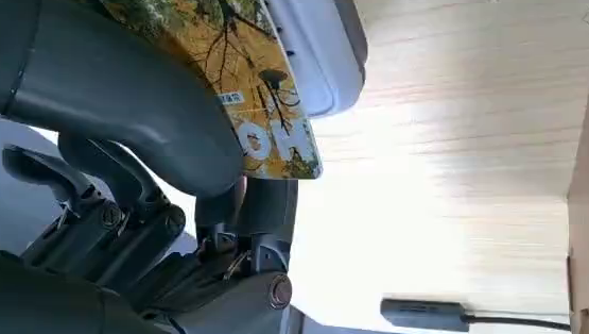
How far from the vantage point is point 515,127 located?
0.18m

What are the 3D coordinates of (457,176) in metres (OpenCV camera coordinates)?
(0.074, 0.005, 0.220)

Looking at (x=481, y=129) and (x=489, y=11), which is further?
(x=481, y=129)

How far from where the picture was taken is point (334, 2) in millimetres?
113

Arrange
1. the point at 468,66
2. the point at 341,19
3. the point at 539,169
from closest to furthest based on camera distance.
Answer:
the point at 341,19 < the point at 468,66 < the point at 539,169

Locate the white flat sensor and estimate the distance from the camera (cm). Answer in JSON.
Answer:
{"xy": [308, 21], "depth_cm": 11.1}

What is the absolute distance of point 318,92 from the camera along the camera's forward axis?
13.0 centimetres

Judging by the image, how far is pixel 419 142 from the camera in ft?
0.65

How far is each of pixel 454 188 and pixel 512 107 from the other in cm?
6.8

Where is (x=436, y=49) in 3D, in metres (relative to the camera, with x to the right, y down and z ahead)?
(0.044, -0.037, 0.151)

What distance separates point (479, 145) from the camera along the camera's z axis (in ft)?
0.64

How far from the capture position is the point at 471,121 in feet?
0.60

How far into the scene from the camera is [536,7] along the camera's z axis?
0.435ft

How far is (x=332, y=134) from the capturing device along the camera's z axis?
8.05 inches

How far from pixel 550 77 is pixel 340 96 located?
0.237ft

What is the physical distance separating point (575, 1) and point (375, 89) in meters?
0.06

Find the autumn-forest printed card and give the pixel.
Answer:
[222, 36]

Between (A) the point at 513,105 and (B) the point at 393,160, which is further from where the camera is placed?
(B) the point at 393,160

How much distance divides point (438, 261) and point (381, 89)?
0.19m
